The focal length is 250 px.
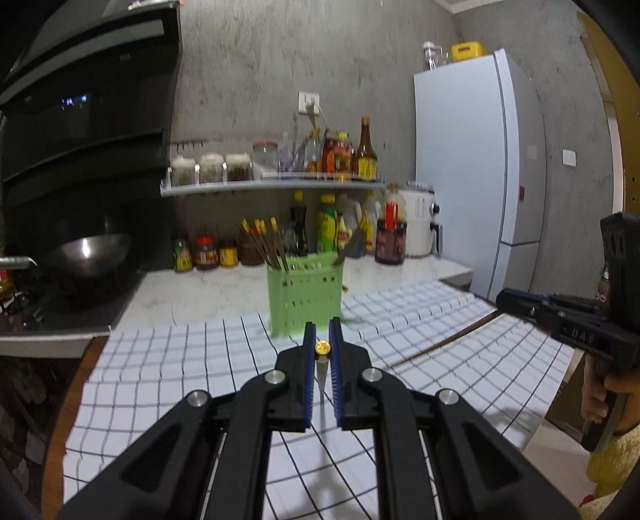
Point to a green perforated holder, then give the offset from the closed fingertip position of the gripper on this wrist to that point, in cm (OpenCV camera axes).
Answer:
(305,297), offset (-2.4, 1.4, 30.0)

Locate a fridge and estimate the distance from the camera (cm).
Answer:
[476,160], 75.8 cm

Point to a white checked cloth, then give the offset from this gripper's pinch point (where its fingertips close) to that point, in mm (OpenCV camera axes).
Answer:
[167,360], offset (-255, 118, 208)

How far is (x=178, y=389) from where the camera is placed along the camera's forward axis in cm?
28.3

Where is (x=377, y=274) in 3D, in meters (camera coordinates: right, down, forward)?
(0.187, 0.014, 0.783)

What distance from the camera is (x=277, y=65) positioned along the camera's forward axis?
2.271 feet

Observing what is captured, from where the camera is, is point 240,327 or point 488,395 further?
point 240,327

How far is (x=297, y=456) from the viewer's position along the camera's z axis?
0.213 meters

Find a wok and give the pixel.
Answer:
[90, 249]

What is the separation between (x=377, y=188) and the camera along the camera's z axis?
884 mm

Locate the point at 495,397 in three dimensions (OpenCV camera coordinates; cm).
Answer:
(26.6, 19.2, 26.5)

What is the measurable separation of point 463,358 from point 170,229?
2.961 feet

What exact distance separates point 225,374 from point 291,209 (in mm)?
675

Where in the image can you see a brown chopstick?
(322, 347)

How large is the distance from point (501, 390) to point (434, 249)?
0.837 m

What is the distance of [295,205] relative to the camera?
2.896 feet

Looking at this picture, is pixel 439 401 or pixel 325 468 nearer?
pixel 439 401

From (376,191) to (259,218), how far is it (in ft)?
1.576

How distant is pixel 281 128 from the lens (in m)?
0.799

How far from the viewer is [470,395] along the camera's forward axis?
279mm

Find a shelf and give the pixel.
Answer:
(272, 187)

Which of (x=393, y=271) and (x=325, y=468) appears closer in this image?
(x=325, y=468)

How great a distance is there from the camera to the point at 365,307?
22.17 inches
